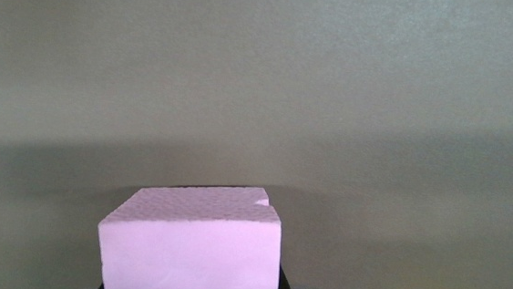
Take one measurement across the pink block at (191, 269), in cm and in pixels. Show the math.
Actual size: about 5.6 cm
Edges: (102, 269), (278, 269)
Size in pixels = 278 - 102 = 176 px
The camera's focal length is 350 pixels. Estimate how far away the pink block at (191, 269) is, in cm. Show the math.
Distance = focal length * actual size / size in pixels = 350 * 5.6 / 176 = 11.1 cm
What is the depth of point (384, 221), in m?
0.190
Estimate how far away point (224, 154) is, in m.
0.189
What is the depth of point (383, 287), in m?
0.195
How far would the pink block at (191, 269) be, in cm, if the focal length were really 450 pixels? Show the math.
Distance = focal length * actual size / size in pixels = 450 * 5.6 / 176 = 14.3 cm
